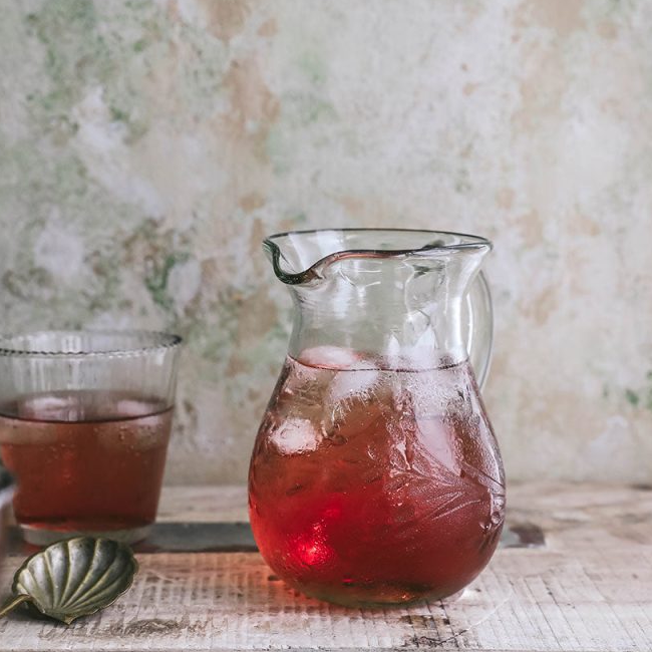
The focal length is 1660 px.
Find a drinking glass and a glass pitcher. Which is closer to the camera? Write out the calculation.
Drinking glass: pixel (84, 427), depth ≈ 76.2 cm
Glass pitcher: pixel (378, 418), depth ≈ 68.1 cm
Compare the depths: 68.1 < 76.2
Closer: glass pitcher
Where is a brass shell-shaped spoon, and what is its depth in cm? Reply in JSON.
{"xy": [73, 578], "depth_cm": 71.1}
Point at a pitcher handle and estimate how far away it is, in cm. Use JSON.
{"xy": [478, 327], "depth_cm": 77.1}
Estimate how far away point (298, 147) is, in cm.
86.5
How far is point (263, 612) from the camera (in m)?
0.697
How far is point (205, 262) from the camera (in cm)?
87.6
